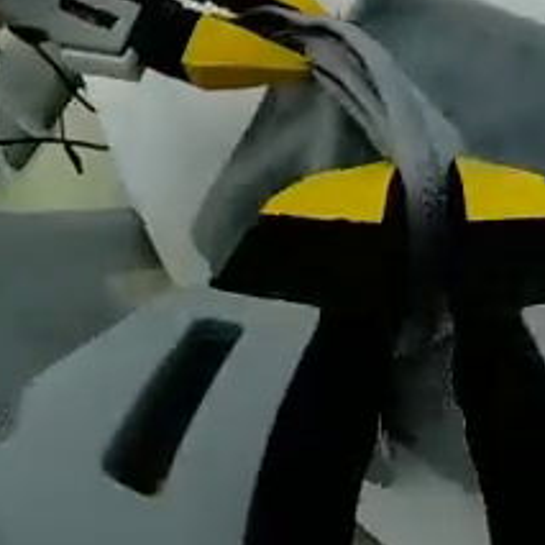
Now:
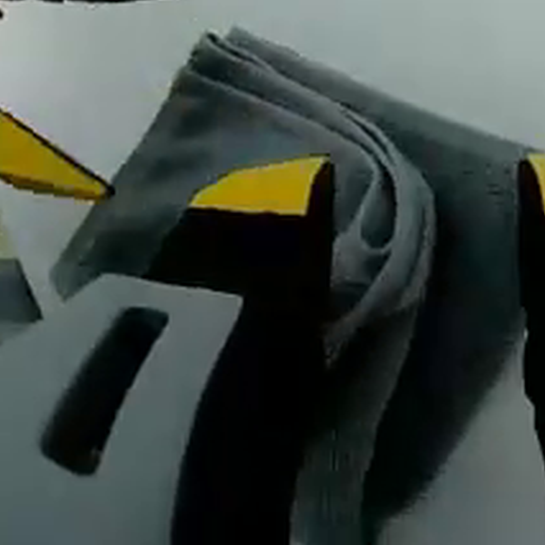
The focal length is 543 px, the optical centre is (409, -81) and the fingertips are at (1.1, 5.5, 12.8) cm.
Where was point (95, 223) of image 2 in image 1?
[228, 178]
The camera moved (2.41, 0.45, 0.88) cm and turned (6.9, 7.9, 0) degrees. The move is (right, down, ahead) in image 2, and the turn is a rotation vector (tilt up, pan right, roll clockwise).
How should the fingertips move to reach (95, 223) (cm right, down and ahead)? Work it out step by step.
Match in image 1: (228, 178)
Lens distortion: too large to triangulate
Estimated depth ~ 18.5 cm
Right of the camera ~ -14.1 cm
Down from the camera ~ 13.7 cm
From the fingertips = (right, down, depth) - fingertips = (-14.1, 13.7, 18.5) - (1.1, 5.5, 12.8) = (-15.2, 8.2, 5.7) cm
If I closed now, would that point be between the fingertips? no
